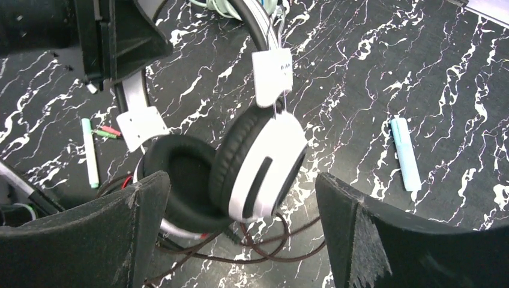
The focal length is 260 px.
the white ear cup near column 280, row 144 max extent (centimetres) ... 8.8
straight-line distance the white ear cup near column 280, row 144 to the light blue highlighter near column 398, row 122 (centimetres) ... 31.7
deeper object, the light blue highlighter near column 398, row 122 vs the white ear cup near column 280, row 144 ... light blue highlighter
